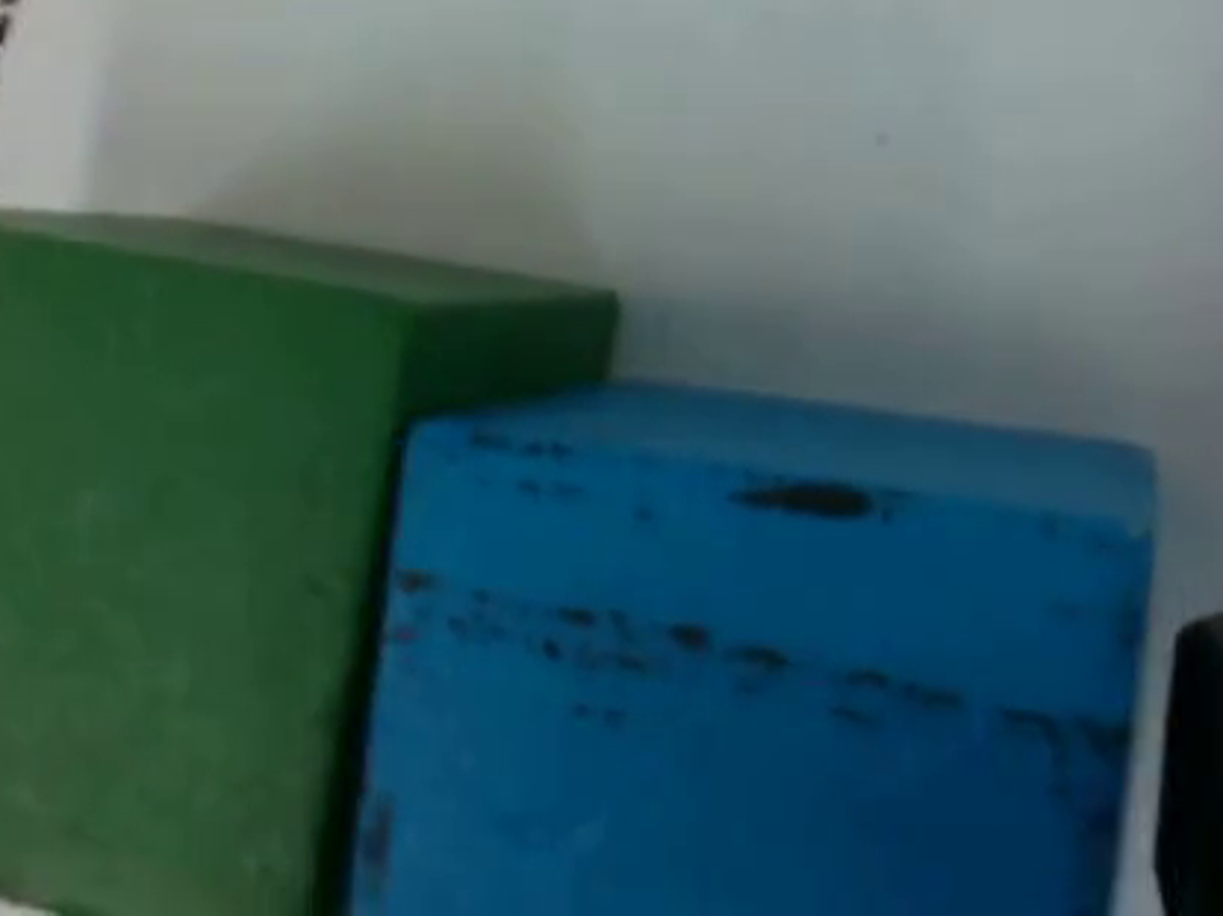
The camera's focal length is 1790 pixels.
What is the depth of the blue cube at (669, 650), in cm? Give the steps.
Actual size ≈ 5.0 cm
Edges: (381, 650), (1139, 650)
Size in the image = 1139 − 381 = 758 px
Distance = focal length × actual size ÷ size in the image = 1790 × 5.0 ÷ 758 = 11.8 cm
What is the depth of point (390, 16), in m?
0.182
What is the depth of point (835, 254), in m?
0.168
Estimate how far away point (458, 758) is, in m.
0.122
